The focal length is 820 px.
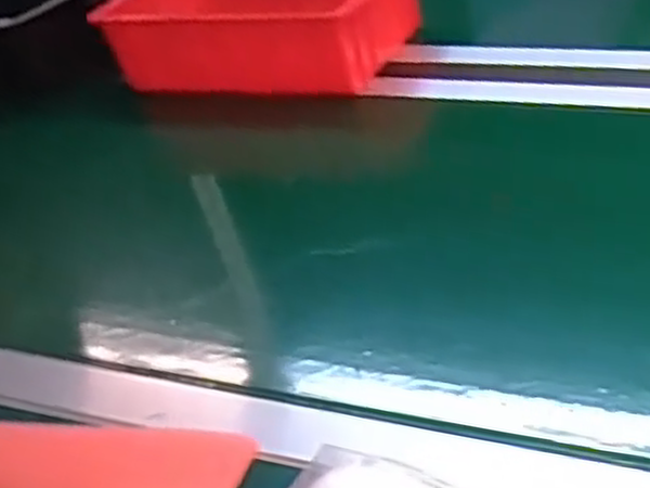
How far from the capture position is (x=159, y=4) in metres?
0.998

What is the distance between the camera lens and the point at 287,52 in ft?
2.919

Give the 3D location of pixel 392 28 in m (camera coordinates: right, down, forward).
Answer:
(0.078, -0.221, 0.904)

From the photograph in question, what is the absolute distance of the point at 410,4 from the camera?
36.68 inches

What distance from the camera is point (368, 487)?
399 millimetres

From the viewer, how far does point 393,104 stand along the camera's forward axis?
899 millimetres

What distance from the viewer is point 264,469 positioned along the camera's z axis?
47.8 cm

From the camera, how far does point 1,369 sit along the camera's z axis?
0.748 meters

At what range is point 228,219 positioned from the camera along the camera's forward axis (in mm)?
1163

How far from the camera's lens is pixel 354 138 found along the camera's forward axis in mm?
952
